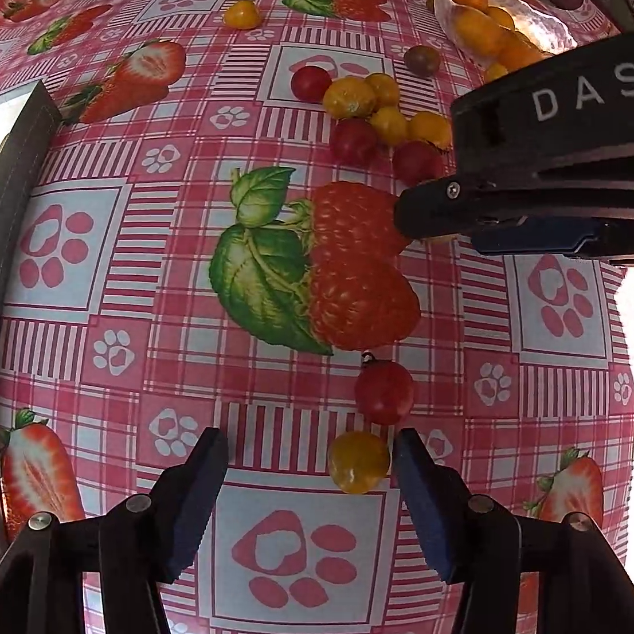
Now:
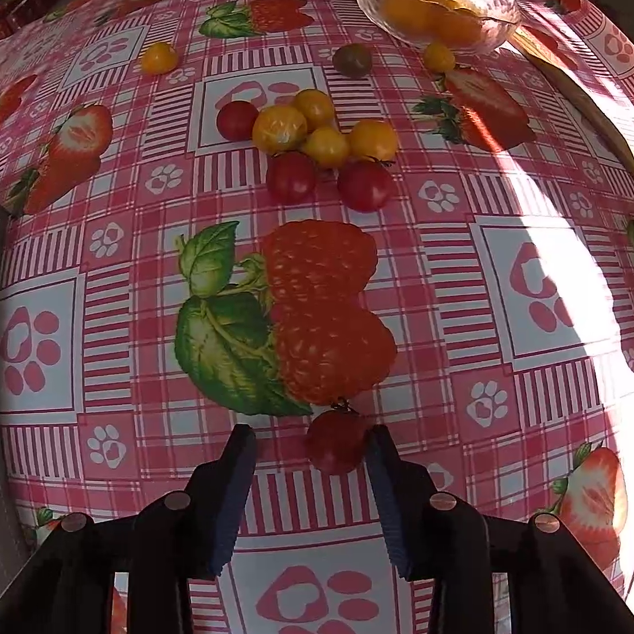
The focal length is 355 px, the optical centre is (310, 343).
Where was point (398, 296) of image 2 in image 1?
[428, 268]
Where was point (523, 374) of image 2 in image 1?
[527, 367]
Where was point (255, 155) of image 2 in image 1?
[320, 117]
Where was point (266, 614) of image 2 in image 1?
[240, 559]
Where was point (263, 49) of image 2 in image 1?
[341, 31]
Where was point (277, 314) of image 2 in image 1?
[316, 257]
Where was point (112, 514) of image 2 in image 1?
[101, 424]
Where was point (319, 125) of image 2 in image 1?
[385, 105]
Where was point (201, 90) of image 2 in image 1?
[277, 52]
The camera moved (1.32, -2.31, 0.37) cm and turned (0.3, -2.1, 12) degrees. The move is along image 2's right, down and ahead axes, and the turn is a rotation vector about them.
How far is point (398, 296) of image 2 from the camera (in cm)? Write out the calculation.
Match in image 1: (428, 268)
Lens distortion: too large to triangulate
Depth by eye ≈ 13.7 cm
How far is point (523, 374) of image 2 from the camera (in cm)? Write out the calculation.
Match in image 1: (527, 367)
Lens distortion: too large to triangulate
Depth by eye ≈ 13.1 cm
